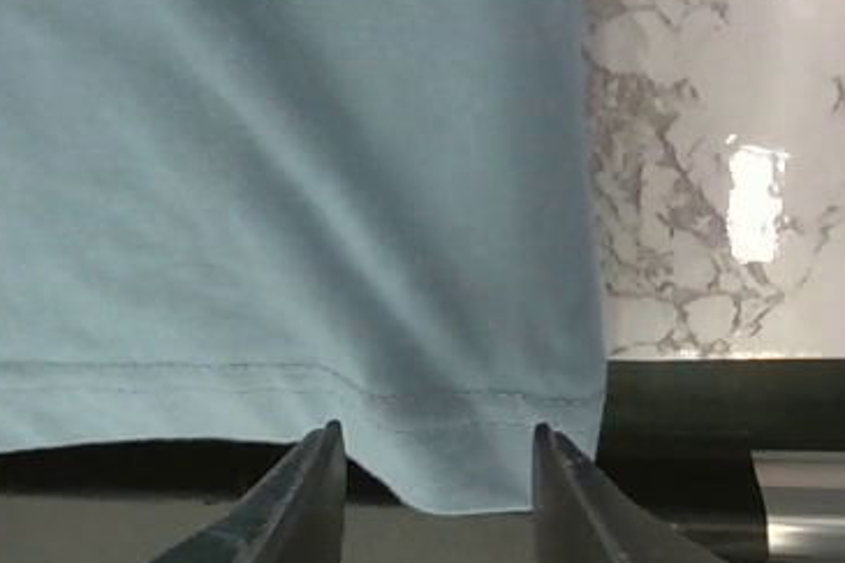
Does the ray from the fingers go within 4.1 centimetres of the blue-grey cloth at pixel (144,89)? Reply YES or NO.
NO.
What forward distance along the gripper's axis separates the fingertips from the blue-grey cloth in cm?
Approximately 4.6 centimetres.
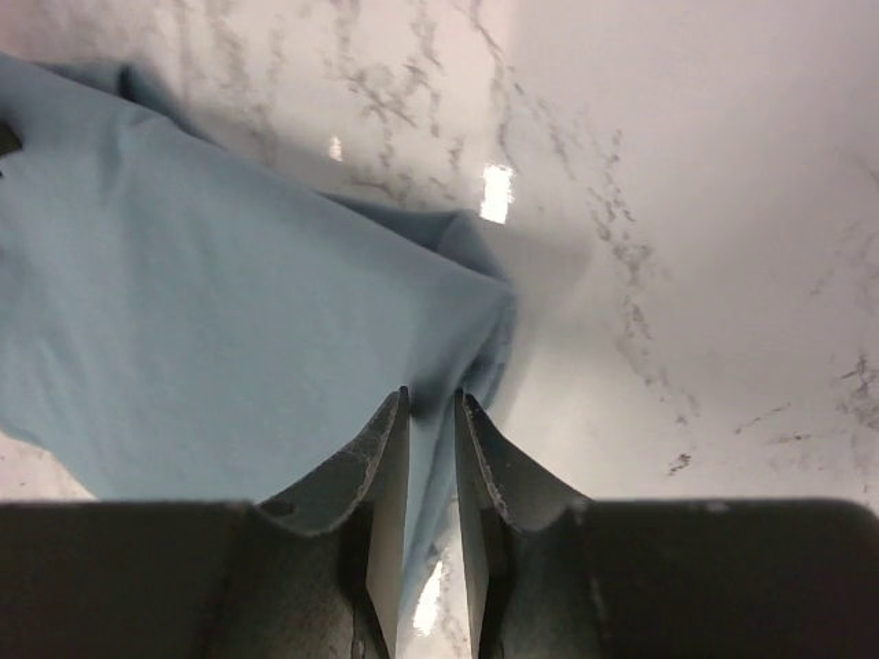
What forward distance along the gripper's axis separates the fingertips from the blue-grey cloth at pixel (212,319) in cm?
Approximately 5.5 centimetres.
